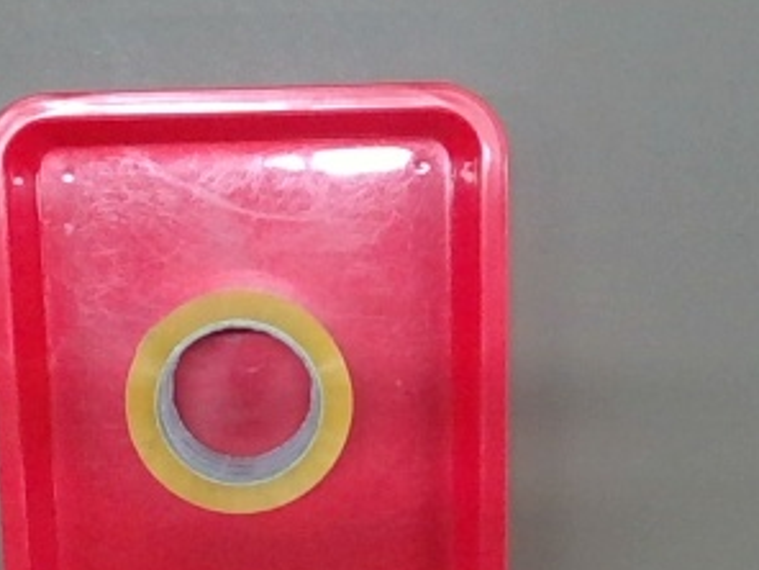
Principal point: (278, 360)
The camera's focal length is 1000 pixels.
- Identify the tape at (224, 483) and give its position relative to the camera as x, y, z in centimetres, using the axes x right, y down, z forward.
= (-2.7, 6.1, 49.2)
